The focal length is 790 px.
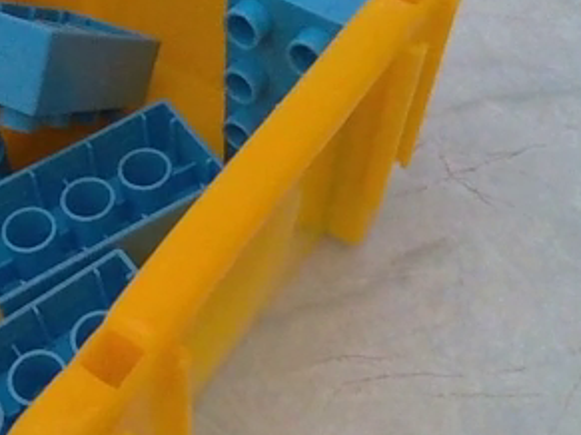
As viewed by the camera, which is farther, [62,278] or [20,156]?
[20,156]

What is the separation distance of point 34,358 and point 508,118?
6.00 inches

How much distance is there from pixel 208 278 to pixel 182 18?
0.125m

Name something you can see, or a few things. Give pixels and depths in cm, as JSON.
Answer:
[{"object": "tilted blue lego", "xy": [40, 54], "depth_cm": 16.9}, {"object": "orange-yellow bin", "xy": [178, 340], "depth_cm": 11.0}]

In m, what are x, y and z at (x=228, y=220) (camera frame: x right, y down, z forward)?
(-0.009, 0.001, 0.120)

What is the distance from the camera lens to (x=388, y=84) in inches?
6.18

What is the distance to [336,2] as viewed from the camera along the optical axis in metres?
0.168

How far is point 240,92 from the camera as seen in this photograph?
18.8 cm

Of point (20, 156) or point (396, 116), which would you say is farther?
point (20, 156)

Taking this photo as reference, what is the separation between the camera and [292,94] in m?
0.135

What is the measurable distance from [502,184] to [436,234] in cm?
2.6

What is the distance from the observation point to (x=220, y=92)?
0.765ft

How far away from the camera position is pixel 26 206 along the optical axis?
0.621ft

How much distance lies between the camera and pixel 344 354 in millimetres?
194

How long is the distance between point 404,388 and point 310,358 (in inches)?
0.90

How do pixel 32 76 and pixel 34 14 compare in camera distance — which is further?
pixel 34 14

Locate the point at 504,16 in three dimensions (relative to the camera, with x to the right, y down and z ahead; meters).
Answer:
(0.064, -0.061, 0.268)

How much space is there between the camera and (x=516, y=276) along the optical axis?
0.691 feet
